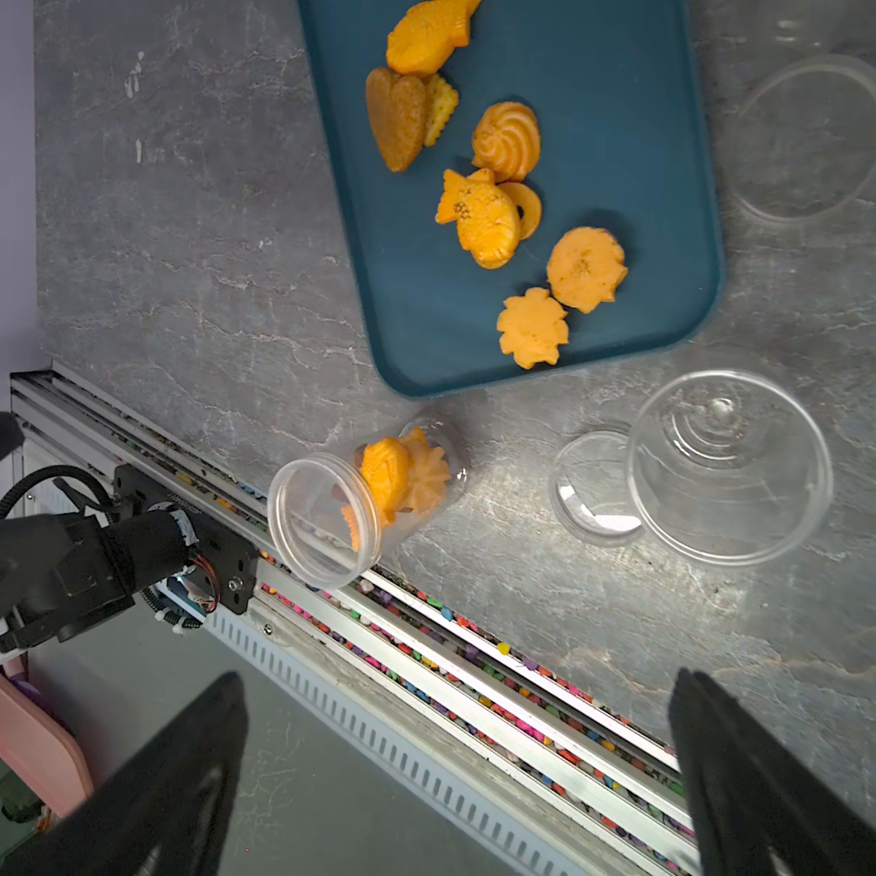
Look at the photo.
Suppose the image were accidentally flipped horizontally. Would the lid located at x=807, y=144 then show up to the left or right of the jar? Left
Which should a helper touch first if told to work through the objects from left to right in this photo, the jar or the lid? The jar
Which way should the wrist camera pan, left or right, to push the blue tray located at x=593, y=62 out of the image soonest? Left
